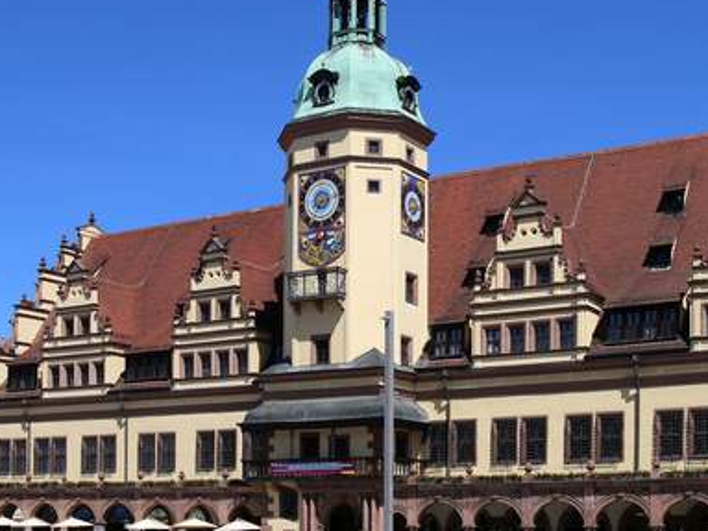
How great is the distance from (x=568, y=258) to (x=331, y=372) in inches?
483

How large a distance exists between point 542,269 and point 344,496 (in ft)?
44.2

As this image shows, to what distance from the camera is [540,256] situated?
75.6 metres

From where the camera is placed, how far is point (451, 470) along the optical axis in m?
77.7

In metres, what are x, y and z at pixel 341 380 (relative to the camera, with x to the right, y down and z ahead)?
(-0.56, 5.12, 79.97)

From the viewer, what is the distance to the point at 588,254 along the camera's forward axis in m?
76.8

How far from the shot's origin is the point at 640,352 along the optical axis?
71.5 m

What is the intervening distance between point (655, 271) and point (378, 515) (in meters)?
16.5

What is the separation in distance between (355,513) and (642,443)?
1502cm

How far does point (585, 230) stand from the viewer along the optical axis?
257ft

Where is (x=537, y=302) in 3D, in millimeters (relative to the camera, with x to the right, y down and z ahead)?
(7754, 1578, 75128)

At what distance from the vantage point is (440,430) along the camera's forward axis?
257ft

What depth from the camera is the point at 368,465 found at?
77.7m

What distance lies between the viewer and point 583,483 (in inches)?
2828

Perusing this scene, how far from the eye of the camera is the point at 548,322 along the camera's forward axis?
74.9 metres

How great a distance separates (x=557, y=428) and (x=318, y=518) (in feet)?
40.2

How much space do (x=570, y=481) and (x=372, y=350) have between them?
40.0 feet

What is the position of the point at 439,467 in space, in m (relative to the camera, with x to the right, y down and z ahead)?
(3.75, 8.86, 78.39)
